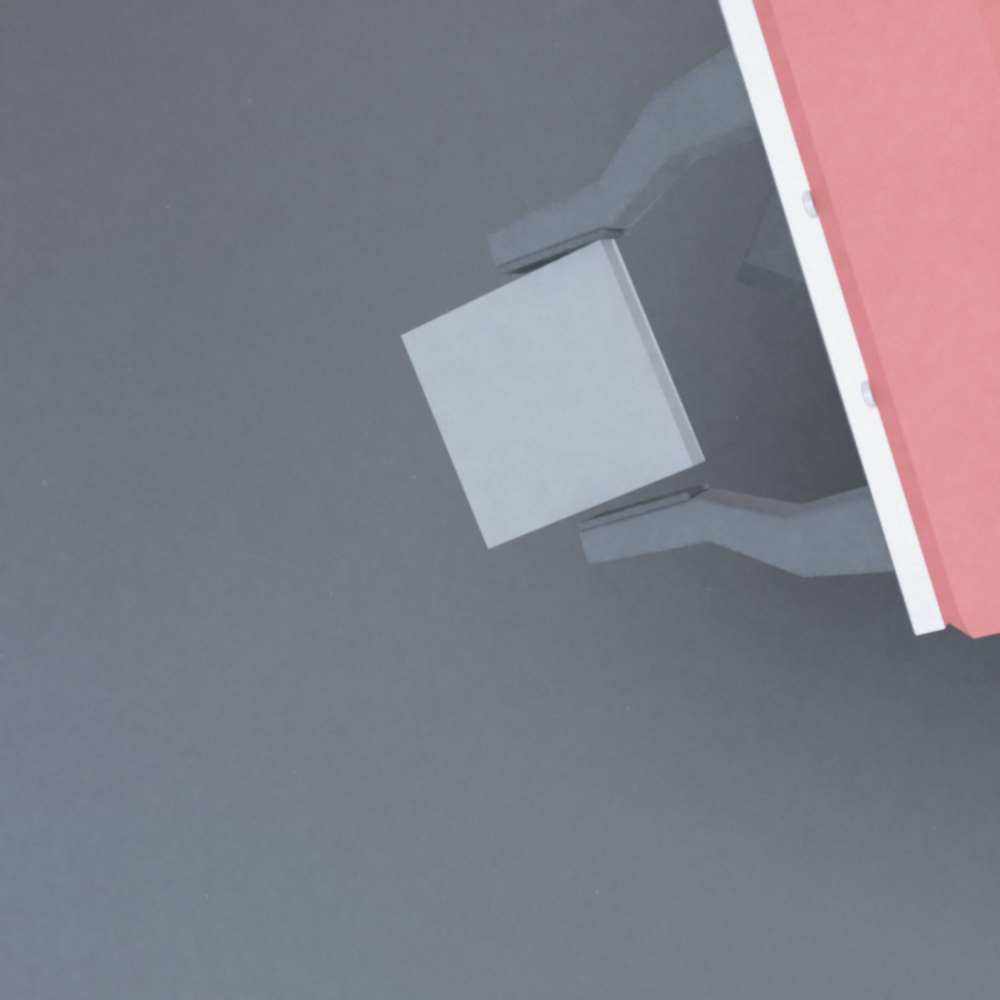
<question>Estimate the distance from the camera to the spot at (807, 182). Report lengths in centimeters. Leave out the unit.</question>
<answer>28</answer>
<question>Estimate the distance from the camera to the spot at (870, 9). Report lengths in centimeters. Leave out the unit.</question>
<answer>27</answer>
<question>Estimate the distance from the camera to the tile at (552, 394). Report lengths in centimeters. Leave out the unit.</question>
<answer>31</answer>
